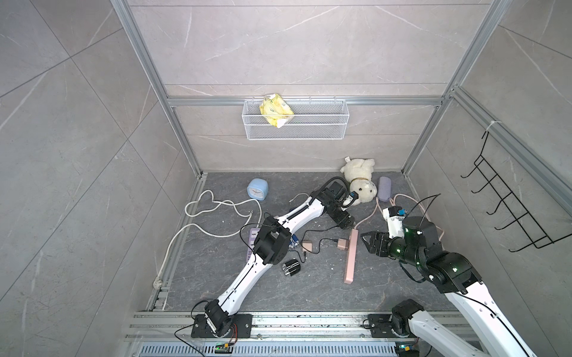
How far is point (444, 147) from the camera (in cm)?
97.8
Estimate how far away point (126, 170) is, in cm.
74.6
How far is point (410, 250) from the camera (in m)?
0.55
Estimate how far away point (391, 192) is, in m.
1.12
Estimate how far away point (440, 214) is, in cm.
98.8
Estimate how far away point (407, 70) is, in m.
0.86
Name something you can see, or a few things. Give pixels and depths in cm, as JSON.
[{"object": "pink power strip", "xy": [353, 254], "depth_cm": 88.5}, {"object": "black silver shaver", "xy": [292, 267], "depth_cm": 85.5}, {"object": "pink charger on pink strip", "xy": [341, 245], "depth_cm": 92.6}, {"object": "lavender oval case", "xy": [384, 182], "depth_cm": 115.0}, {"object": "metal base rail", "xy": [147, 335], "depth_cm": 73.8}, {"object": "pink power cord", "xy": [402, 194], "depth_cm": 110.5}]
